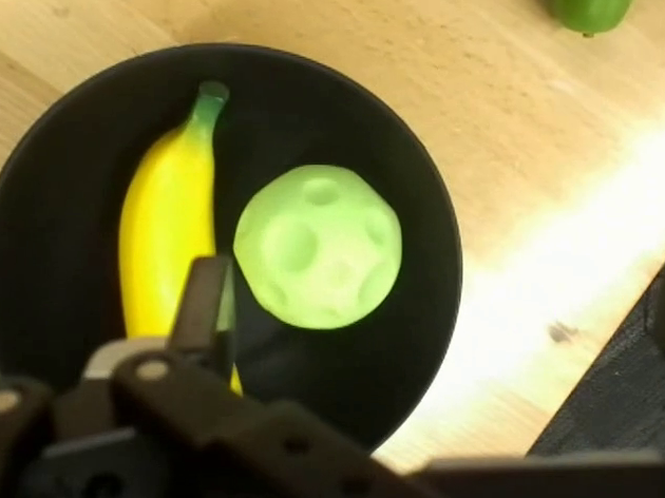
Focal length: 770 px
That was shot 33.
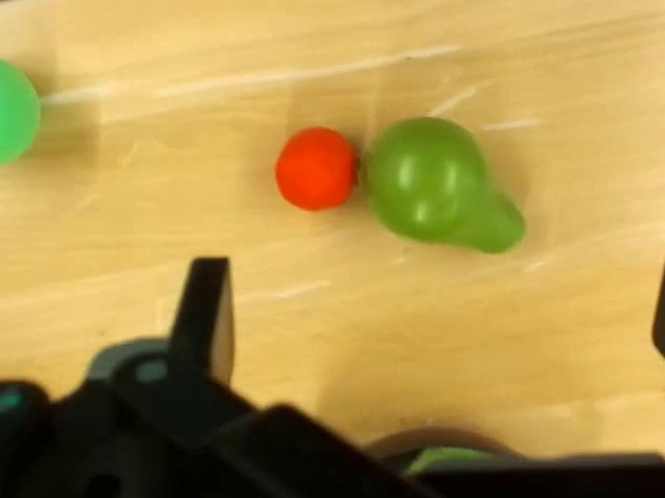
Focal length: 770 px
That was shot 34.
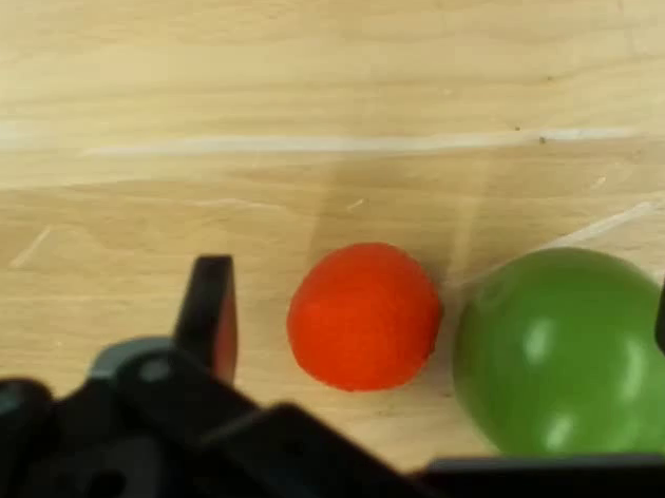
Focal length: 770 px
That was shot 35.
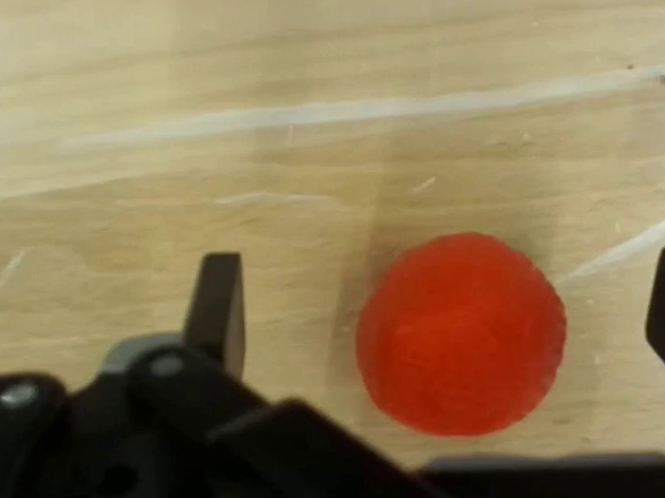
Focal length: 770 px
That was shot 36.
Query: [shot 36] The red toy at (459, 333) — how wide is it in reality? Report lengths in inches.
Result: 1.7 in
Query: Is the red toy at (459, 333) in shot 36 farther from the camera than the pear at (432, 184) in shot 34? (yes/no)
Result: No
